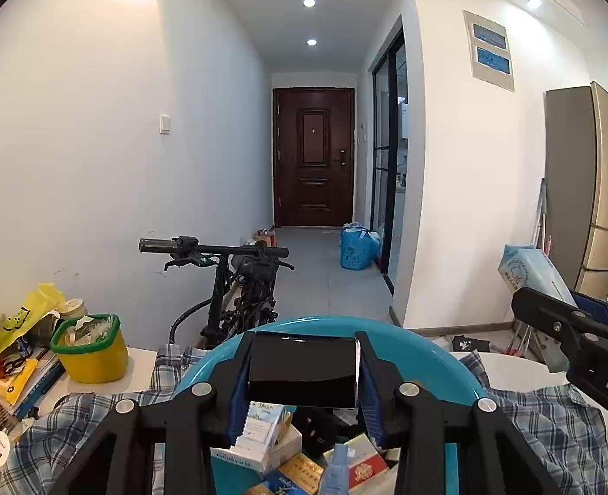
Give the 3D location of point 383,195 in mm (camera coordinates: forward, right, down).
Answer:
(2572, 787, -526)

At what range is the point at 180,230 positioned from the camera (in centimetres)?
128.9

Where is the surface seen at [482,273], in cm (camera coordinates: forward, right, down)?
(142.8, 113.9, 14.4)

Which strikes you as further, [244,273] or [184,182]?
[184,182]

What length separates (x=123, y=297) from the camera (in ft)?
2.690

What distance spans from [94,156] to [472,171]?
5.669 ft

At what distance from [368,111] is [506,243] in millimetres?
2285

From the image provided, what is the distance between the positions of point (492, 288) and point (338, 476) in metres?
1.769

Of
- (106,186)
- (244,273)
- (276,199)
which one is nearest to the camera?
(106,186)

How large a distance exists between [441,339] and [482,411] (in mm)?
1786

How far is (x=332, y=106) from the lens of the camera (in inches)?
140.38

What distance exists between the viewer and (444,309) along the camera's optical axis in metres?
1.532

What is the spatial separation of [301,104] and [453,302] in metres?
3.377

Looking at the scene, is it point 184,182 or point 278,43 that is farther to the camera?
point 278,43

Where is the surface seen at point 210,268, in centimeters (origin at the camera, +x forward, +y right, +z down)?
(170.5, -62.1, 13.3)

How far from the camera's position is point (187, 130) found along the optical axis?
127.0cm

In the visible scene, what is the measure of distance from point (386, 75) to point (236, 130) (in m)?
1.504

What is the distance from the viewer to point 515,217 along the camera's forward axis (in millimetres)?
1288

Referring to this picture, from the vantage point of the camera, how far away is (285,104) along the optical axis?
3.603 metres

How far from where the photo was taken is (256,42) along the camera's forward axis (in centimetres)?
232.3

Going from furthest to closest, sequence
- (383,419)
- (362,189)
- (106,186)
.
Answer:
(362,189) → (106,186) → (383,419)

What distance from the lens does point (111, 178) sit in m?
0.737

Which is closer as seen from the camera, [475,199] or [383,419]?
[383,419]
